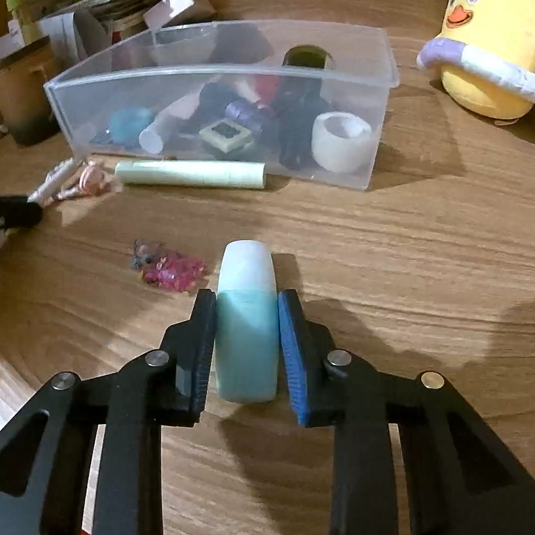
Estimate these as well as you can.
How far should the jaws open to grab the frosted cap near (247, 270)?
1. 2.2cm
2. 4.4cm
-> 1
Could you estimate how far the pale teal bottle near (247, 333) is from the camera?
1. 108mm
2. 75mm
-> 1
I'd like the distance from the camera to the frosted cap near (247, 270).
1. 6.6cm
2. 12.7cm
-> 2
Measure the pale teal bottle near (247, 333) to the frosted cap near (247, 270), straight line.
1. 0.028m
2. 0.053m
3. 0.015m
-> 1
